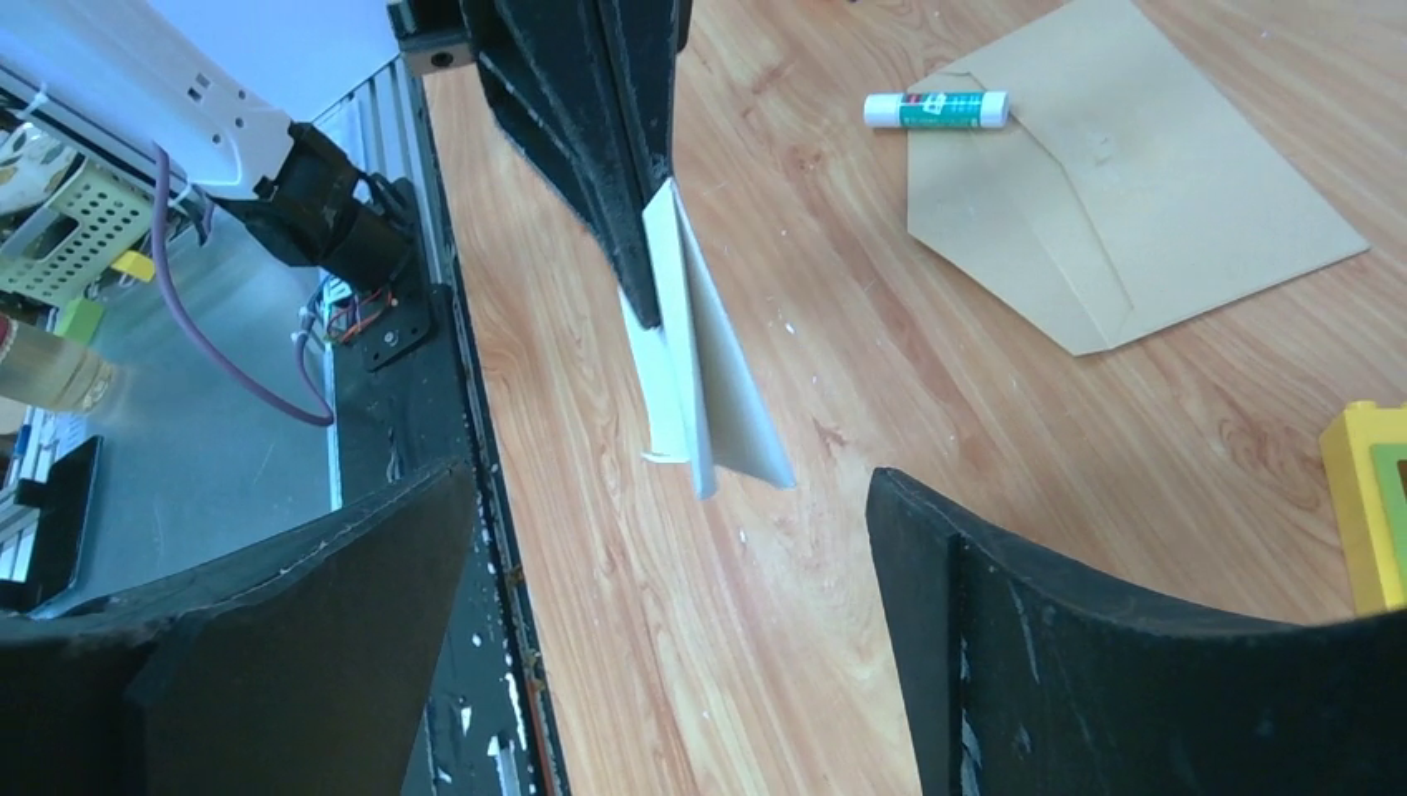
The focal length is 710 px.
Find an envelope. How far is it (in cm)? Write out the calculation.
Position in the image: (1120, 211)
Edge pixels: (1004, 299), (1217, 92)
Apparent span = √((1217 − 1004)² + (299 − 92)²) = 297 px
Physical span ≈ 15.5 cm
Distance = focal length × physical span ÷ apparent span = 710 × 15.5 ÷ 297 = 37.1 cm
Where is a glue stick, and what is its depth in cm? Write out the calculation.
Position in the image: (939, 108)
Edge pixels: (863, 109), (1007, 109)
Apparent span = 1007 − 863 = 144 px
Physical span ≈ 8.4 cm
Distance = focal length × physical span ÷ apparent span = 710 × 8.4 ÷ 144 = 41.4 cm
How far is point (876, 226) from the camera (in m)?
0.42
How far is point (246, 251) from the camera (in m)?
0.75
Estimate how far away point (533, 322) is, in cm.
51.9
